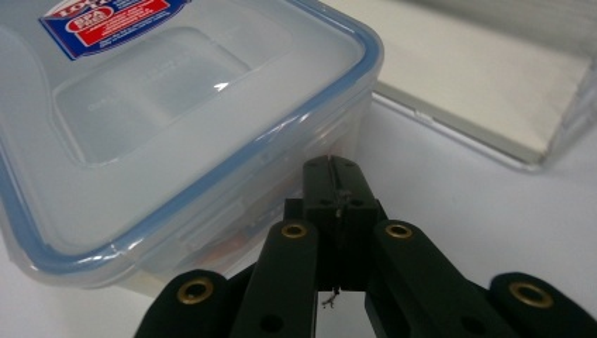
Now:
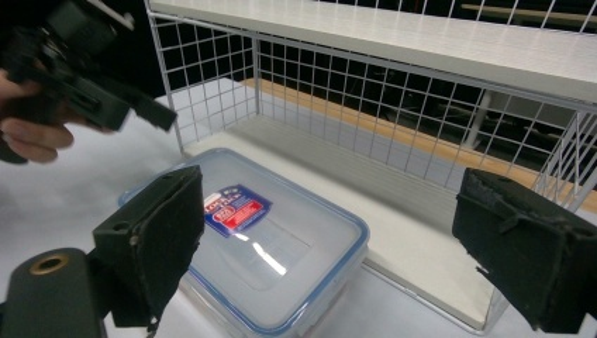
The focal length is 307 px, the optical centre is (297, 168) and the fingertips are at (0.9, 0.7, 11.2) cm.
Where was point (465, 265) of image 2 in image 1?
[525, 69]
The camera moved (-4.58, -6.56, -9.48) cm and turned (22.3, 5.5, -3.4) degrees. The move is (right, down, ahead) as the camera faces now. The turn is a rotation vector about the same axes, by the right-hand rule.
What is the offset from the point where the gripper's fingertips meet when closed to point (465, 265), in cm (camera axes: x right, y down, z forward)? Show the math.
In image 1: (525, 69)
Lens distortion: small
Corrected for the turn = (525, 69) rotated by (-22.3, -5.5, 3.4) degrees = (477, 205)
Shift in y = 205 - 265 = -60 px
Pixels from centre = 205 - 168 = 37 px
Depth = (focal length * move down - pixels from centre * move ahead) / shift = (307 * (-6.56) - 37 * (-9.48)) / (-60) = (-2013.92 - (-350.76)) / (-60) = -1663.16 / (-60) = 27.7 cm
Right of the camera = (x - centre x) * depth / focal length = (465 - 297) * 27.7 / 307 = 15.2 cm
Down from the camera = (y - centre y) * depth / focal length = (265 - 168) * 27.7 / 307 = 8.8 cm
From the fingertips = (right, down, depth) - fingertips = (15.2, 8.8, 27.7) - (0.9, 0.7, 11.2) = (14.3, 8.1, 16.5) cm
Between the fingers? no
